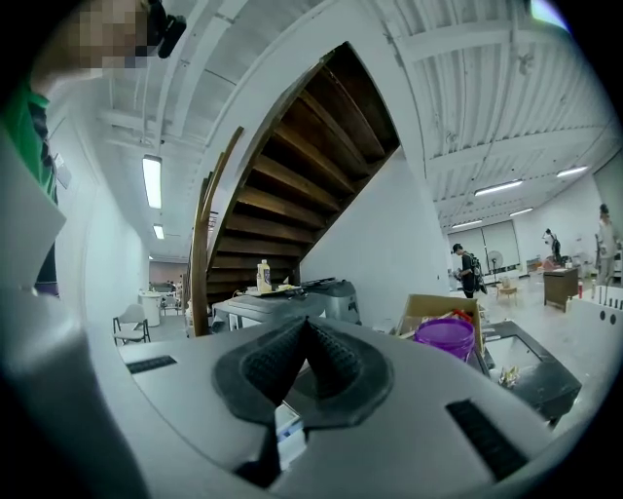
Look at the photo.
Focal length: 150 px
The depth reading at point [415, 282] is 1.26 m.
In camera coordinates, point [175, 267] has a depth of 4.98 m.
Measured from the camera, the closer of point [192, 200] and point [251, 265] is point [251, 265].
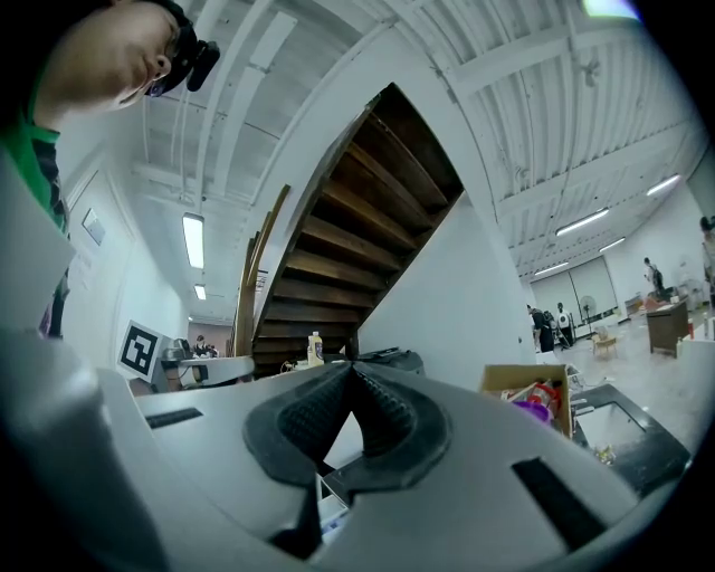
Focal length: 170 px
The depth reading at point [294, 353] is 1.93 m.
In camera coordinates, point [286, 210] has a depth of 1.40 m.
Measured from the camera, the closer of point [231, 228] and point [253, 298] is point [253, 298].
